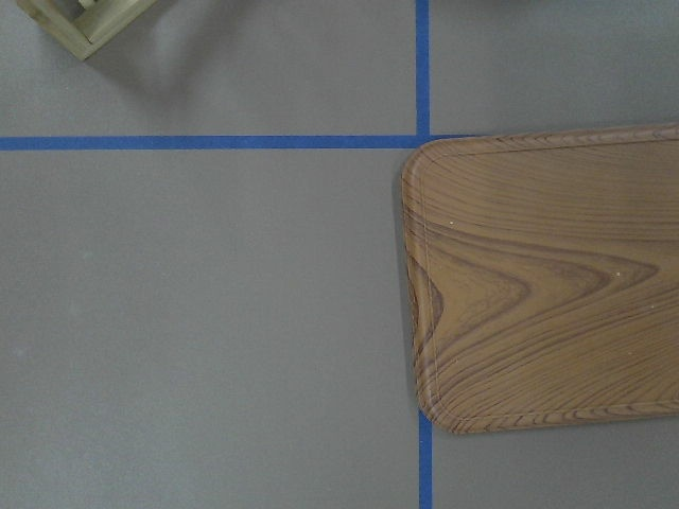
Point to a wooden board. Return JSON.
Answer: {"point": [540, 276]}
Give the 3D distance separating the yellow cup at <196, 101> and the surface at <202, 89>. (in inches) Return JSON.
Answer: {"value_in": null}
